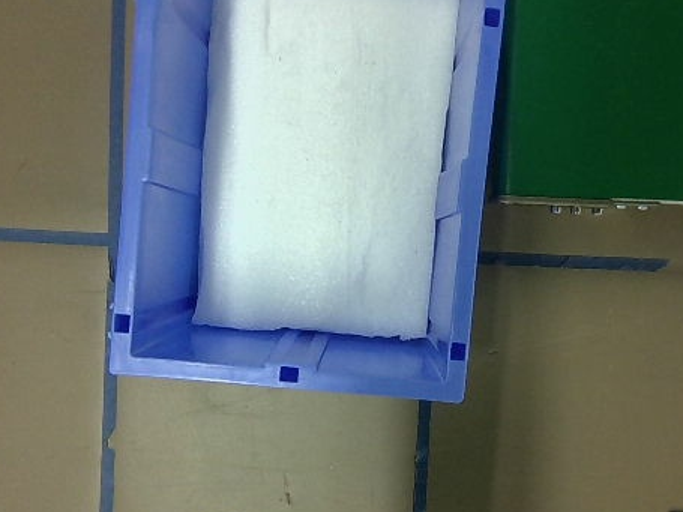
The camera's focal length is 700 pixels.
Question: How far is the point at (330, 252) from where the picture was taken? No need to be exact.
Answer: 50 cm

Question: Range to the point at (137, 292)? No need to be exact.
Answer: 40 cm

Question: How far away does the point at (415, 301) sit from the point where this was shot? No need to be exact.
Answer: 50 cm

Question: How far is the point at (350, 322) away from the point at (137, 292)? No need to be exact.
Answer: 16 cm

